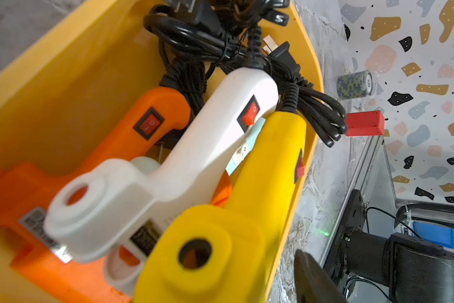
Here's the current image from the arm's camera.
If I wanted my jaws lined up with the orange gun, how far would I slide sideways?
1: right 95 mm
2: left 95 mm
2
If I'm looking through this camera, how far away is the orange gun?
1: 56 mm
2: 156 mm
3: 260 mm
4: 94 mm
4
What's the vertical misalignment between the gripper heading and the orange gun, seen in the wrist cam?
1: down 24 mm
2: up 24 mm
2
